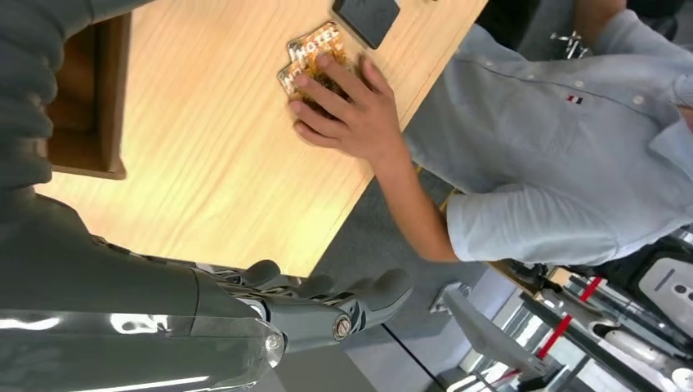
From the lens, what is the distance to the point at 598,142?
41.6cm

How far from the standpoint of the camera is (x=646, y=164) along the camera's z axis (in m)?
0.401

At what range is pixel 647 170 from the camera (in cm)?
40.1

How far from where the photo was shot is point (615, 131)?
0.411m

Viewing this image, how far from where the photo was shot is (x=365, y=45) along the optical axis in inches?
13.42
